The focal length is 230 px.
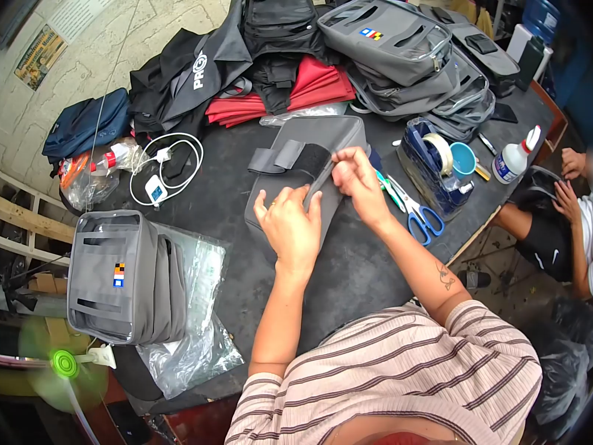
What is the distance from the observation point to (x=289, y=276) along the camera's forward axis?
11.70 inches

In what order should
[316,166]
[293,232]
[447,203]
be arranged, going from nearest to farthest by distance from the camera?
1. [293,232]
2. [316,166]
3. [447,203]

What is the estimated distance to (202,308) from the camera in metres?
0.48

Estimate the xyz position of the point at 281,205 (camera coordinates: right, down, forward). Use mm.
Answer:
(-19, -21, 288)

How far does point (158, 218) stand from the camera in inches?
23.67

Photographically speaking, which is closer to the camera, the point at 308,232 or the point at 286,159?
the point at 308,232

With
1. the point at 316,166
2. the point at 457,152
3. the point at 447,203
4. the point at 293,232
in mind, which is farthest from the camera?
the point at 457,152

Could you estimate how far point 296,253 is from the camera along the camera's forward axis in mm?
290

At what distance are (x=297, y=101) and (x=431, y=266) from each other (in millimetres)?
491

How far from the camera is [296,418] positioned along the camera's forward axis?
17.4 centimetres

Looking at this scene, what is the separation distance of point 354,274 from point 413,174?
0.851 feet

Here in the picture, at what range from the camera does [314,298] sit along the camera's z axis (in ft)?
1.51

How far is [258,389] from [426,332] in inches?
9.09

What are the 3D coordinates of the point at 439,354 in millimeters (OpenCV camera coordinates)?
(155, 141, 180)

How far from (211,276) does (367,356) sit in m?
0.40

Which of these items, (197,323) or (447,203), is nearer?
(447,203)

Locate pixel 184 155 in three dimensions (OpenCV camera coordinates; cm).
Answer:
(-35.5, -21.1, 63.9)

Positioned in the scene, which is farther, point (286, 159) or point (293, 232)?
point (286, 159)

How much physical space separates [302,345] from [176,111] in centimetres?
69.4

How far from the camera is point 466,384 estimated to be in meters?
0.12

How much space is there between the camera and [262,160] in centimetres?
43.2

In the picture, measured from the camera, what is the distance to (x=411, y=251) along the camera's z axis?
0.31 m

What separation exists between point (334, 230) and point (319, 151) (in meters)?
0.21
